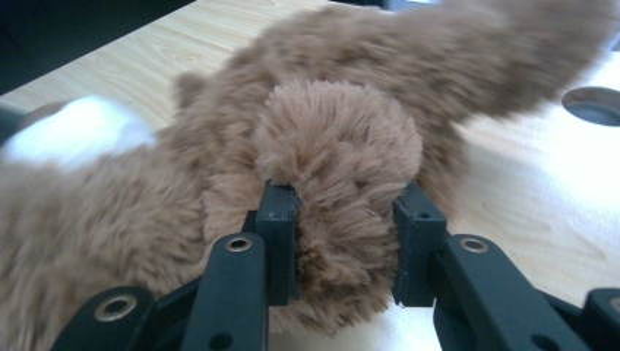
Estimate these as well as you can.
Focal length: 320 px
I'd like the distance from the camera to the point at (588, 46). Give it in centimeters. Digits only.
=> 13.8
Find the distance between the point at (588, 46) and the point at (377, 242). Give it in centimeters. Digits only.
=> 14.0
Which has the larger distance to the camera, the point at (377, 242) or the point at (528, 144)?
=> point at (528, 144)
Identify the one closer to the camera: the point at (435, 223) or the point at (242, 16).
=> point at (435, 223)
What distance separates the point at (571, 148) from the camera, in centimeters? Digits only.
=> 21.9
How far off is the point at (575, 44) from whoever took this picture, in centimeters? Digits only.
=> 13.9
What's the 3D distance the point at (571, 148) to the point at (242, 16), in centimeters? Digits only.
=> 42.4
